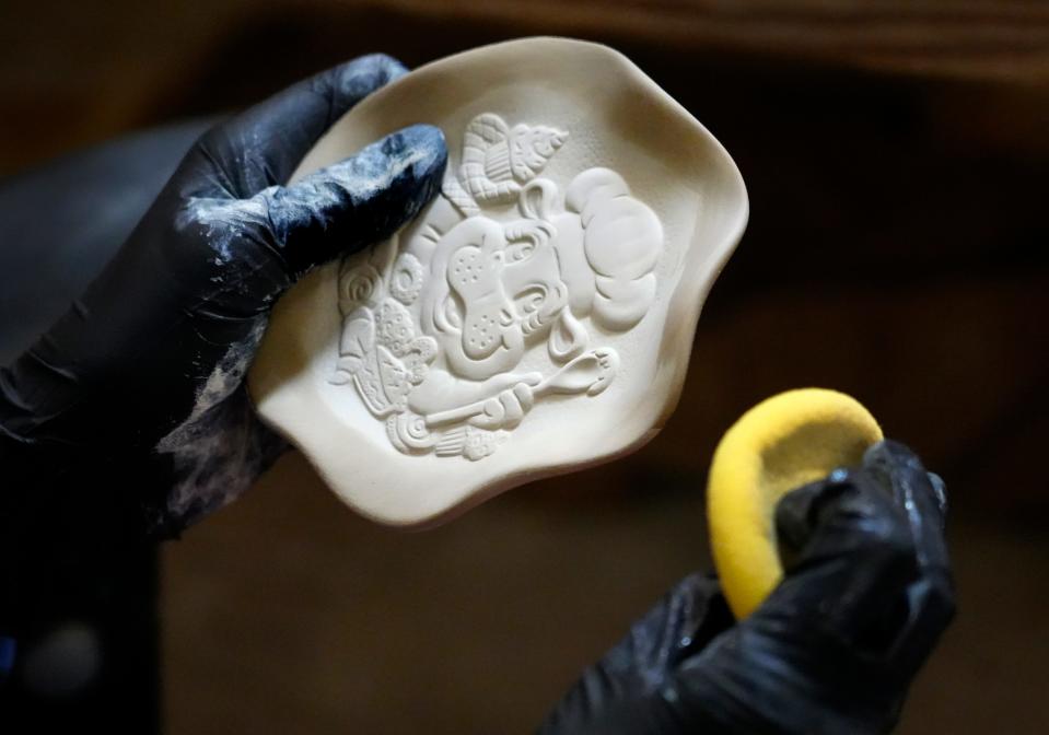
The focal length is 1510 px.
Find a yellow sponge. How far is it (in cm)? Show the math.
Pixel: (770, 474)
Edges: (722, 587), (827, 391)
Span in the image = sqrt((827 - 722)^2 + (587 - 391)^2) = 222 px
Actual span: about 6.7 cm
Distance from the camera = focal length * actual span / span in the image = 1510 * 6.7 / 222 = 45.6 cm
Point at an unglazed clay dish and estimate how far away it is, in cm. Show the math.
Pixel: (508, 283)
Edges: (337, 489), (665, 95)
Span in the image = sqrt((665 - 337)^2 + (489 - 95)^2) = 513 px
Actual span: about 17.4 cm
Distance from the camera = focal length * actual span / span in the image = 1510 * 17.4 / 513 = 51.2 cm
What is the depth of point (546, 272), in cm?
50.5
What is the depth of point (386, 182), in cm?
51.8
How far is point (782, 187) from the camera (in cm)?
76.6
